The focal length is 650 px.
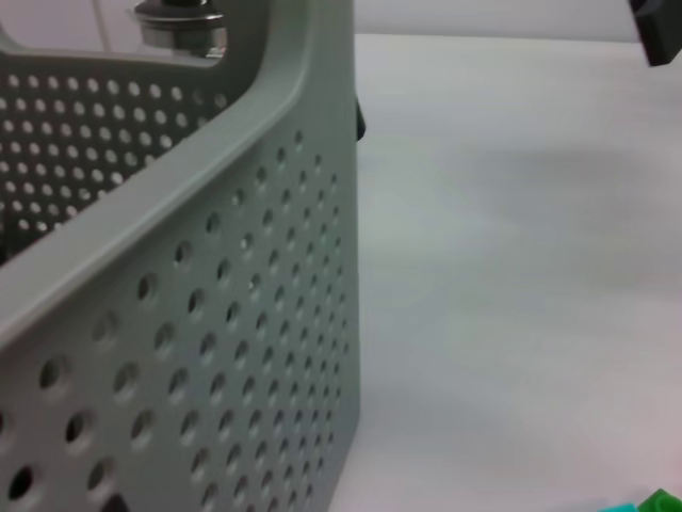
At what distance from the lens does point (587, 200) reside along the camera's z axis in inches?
15.60

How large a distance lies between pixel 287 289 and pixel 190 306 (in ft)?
0.134

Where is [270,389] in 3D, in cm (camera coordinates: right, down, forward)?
(-1.5, 3.0, 15.1)

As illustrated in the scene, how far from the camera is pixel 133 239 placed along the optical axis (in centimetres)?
8.4

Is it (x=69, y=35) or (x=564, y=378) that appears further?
(x=69, y=35)

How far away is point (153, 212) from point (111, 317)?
17 millimetres

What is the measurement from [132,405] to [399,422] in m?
0.173

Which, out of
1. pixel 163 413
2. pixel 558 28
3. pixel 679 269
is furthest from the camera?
pixel 558 28

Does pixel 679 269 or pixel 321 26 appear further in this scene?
pixel 679 269

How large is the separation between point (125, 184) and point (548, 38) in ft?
2.235

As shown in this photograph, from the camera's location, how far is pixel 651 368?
277 millimetres

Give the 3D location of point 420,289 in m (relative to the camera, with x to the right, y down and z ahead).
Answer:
(0.044, 0.015, 0.332)

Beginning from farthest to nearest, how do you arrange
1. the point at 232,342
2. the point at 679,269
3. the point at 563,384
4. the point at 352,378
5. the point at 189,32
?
the point at 189,32, the point at 679,269, the point at 563,384, the point at 352,378, the point at 232,342

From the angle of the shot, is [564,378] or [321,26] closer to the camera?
[321,26]

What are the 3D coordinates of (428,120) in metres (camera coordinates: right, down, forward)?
(0.075, -0.112, 0.517)

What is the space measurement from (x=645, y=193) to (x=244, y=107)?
34.8 centimetres

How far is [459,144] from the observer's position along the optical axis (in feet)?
1.558

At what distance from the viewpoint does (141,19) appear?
0.396 m

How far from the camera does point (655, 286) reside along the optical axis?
1.058 feet

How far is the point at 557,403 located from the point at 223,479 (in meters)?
0.172

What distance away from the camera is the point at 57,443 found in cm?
8.7

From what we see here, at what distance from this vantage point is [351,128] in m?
0.183

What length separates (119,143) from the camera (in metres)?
0.273
